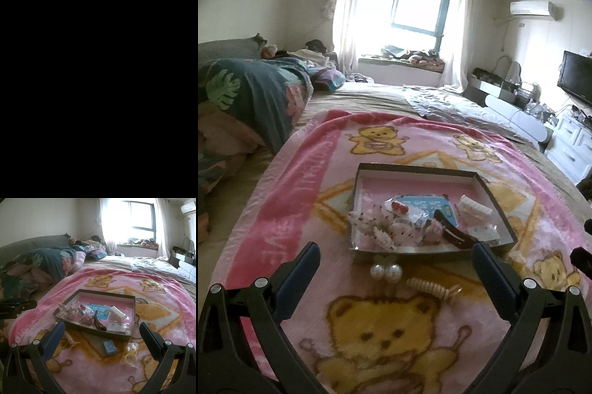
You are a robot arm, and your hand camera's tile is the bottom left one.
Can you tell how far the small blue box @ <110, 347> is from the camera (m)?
0.22
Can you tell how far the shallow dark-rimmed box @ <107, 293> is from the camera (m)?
0.46
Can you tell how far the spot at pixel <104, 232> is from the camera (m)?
2.30
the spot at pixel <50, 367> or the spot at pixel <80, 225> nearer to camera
spot at pixel <50, 367>
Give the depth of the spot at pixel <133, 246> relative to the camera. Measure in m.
2.40
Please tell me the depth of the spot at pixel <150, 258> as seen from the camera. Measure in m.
1.45
